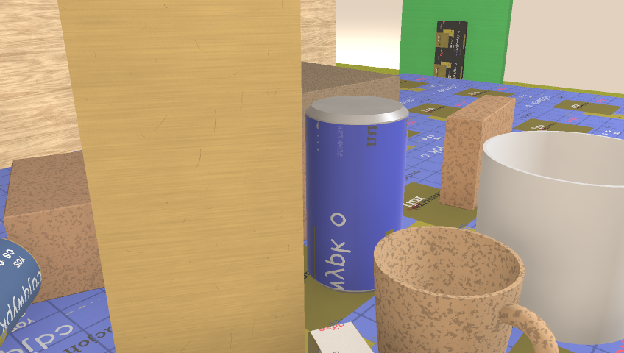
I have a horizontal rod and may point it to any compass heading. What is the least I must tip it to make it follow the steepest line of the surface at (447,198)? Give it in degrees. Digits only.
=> 90
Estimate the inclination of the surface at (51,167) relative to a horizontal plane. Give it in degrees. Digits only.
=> 0
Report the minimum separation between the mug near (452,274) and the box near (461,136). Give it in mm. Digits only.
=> 171
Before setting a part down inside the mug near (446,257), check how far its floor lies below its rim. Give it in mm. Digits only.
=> 59
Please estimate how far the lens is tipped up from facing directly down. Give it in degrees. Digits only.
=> 70
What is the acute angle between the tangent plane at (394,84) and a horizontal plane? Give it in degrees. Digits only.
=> 90
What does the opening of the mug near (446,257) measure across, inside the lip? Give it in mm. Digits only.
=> 71
